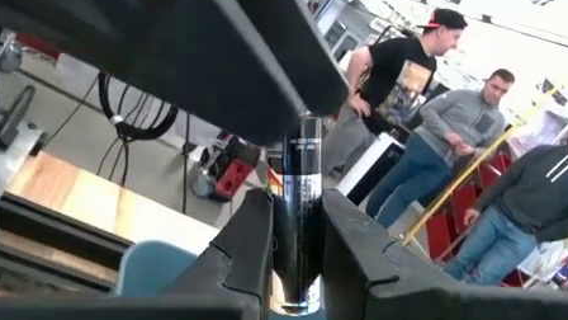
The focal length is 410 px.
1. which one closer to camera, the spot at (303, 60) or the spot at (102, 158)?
the spot at (303, 60)
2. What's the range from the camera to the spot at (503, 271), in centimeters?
290 cm
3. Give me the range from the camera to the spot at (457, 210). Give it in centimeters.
366 cm
